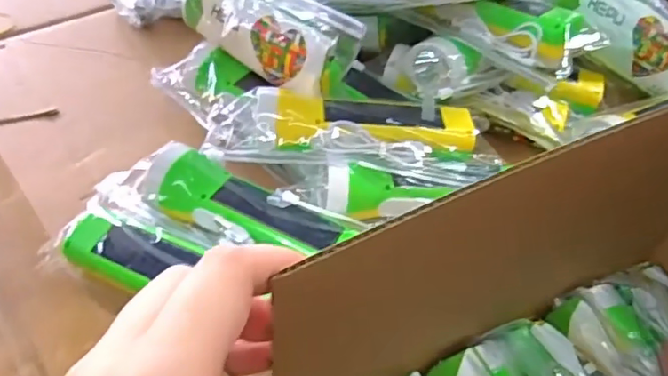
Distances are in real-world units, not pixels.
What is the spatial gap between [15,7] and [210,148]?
0.538 m

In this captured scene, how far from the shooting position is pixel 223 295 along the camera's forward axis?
148 millimetres

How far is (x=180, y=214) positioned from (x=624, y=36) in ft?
1.342

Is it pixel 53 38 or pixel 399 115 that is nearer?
pixel 399 115

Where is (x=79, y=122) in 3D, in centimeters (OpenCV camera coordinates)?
(-22.9, -6.0, 51.4)

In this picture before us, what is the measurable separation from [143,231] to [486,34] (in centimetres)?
31.3

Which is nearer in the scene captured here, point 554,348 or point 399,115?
point 554,348

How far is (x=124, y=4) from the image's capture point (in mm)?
621

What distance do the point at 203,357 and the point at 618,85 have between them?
20.49 inches

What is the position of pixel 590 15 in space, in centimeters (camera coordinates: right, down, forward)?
(22.2, -15.0, 48.9)

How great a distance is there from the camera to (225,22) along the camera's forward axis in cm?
48.6

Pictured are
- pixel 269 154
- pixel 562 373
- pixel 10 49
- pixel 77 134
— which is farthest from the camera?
pixel 10 49

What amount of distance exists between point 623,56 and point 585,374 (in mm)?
336

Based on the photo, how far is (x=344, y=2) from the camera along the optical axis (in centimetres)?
48.1

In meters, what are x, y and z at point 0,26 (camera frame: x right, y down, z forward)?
(-0.371, -0.180, 0.631)

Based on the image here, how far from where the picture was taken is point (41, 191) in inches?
17.66

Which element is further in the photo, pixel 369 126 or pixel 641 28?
pixel 641 28

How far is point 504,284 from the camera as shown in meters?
0.350

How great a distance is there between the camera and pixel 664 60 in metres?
0.516

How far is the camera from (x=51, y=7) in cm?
79.5

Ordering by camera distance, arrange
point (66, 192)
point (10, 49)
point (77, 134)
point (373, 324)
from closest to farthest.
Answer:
1. point (373, 324)
2. point (66, 192)
3. point (77, 134)
4. point (10, 49)

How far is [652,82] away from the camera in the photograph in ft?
1.732

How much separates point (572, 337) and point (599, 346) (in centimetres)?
1.6
